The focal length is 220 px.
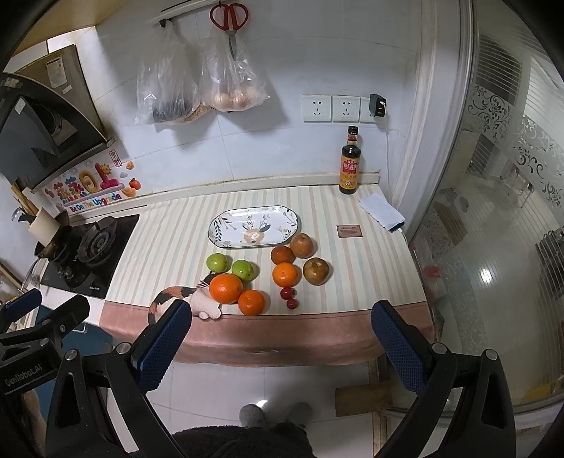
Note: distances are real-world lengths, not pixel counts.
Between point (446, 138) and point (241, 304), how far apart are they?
720 millimetres

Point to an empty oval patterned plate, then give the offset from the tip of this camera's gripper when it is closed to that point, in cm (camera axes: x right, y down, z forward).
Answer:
(253, 225), offset (-8.5, -7.9, 54.5)

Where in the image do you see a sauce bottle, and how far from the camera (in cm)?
(349, 162), 63.8 cm

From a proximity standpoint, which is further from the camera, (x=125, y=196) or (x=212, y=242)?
(x=125, y=196)

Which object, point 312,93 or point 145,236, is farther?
point 145,236

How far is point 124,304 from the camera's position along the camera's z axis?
535mm

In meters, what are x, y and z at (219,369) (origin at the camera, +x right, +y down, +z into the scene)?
(-0.350, 0.749, 1.058)

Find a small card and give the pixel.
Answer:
[349, 231]

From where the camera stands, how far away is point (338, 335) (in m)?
0.449

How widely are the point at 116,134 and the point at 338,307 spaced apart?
921mm

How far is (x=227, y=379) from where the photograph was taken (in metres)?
1.023

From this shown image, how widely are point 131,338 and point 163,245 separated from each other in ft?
1.097

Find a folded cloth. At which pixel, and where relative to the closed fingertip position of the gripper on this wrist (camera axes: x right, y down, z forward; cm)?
(381, 208), offset (33.1, -13.9, 53.3)

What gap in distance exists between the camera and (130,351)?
0.210 feet

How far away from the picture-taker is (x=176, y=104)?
44.7 centimetres

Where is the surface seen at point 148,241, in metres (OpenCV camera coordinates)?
(-0.478, 0.006, 0.689)

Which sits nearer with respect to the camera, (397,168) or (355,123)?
(355,123)

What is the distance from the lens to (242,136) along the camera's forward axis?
0.640 m

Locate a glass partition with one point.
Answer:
(494, 211)

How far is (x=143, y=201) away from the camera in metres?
0.816

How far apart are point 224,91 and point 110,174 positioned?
25.83 inches

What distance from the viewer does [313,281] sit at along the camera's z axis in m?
0.511
